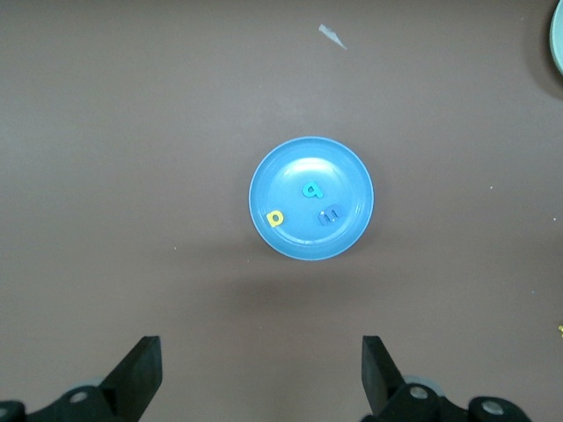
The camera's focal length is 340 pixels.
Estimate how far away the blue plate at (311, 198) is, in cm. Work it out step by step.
Actual size ≈ 19.7 cm
Edges: (267, 242), (355, 154)
Size in pixels = sqrt((355 - 267)^2 + (242 - 154)^2) = 124 px
Depth = focal length * actual size / size in pixels = 340 * 19.7 / 124 = 54.0 cm
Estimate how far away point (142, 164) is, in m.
0.56
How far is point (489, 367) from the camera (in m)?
0.60
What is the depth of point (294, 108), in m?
0.55
